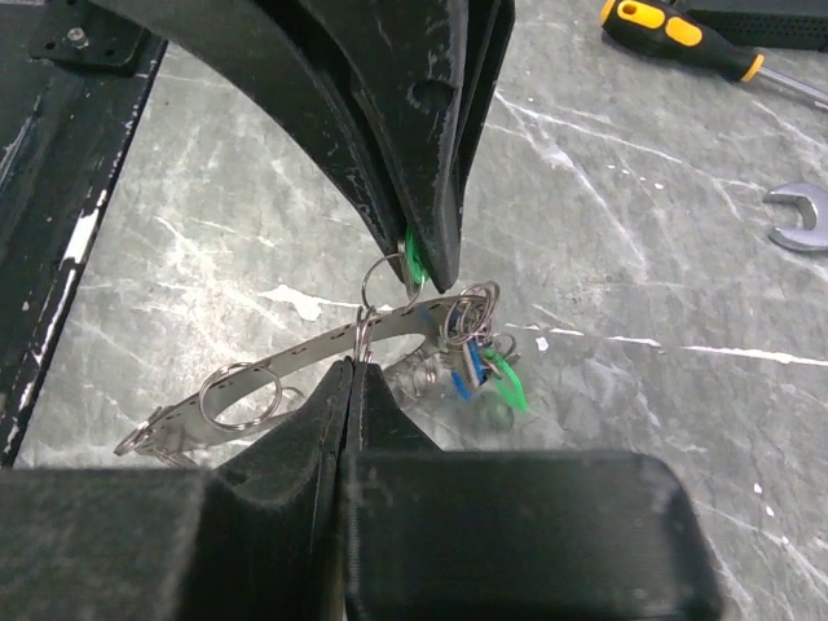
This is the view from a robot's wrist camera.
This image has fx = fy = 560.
Q1. From the camera's view, does the gripper sit left or right of the screwdriver located at 675,39?
A1. left

Q2. Would the gripper fingertips overshoot the screwdriver located at 675,39 given a forward move of 5 inches?
A2. no

